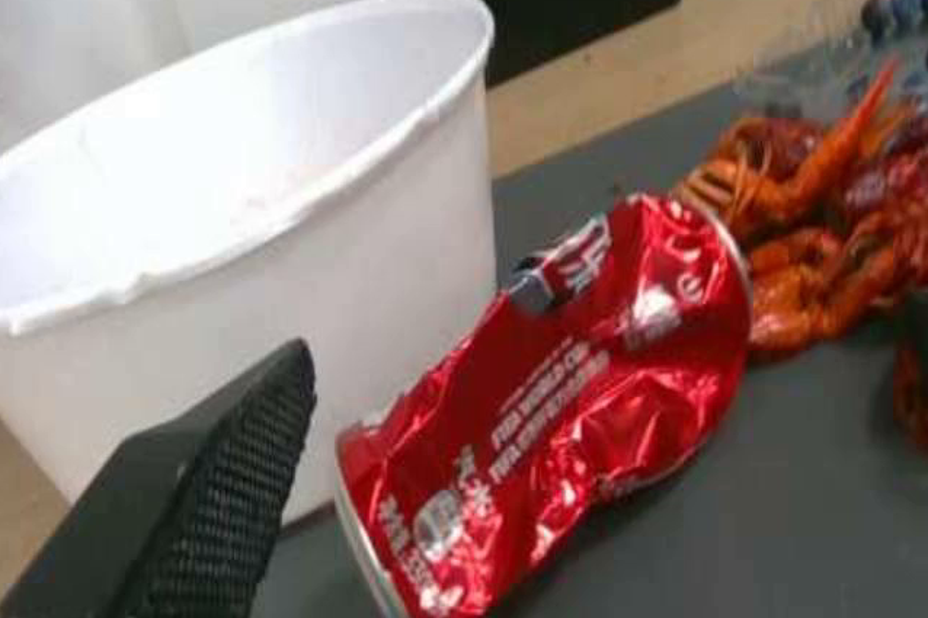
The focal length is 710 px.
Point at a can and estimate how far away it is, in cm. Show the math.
Position in the image: (544, 423)
Opposite edges: (361, 570), (739, 248)
Apparent size = √((739 - 361)² + (570 - 248)²) = 497 px
Physical size ≈ 12.8 cm
Depth = focal length × physical size / apparent size = 710 × 12.8 / 497 = 18.3 cm
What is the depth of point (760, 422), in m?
0.234
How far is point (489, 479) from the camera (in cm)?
18.1
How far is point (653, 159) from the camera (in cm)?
38.4
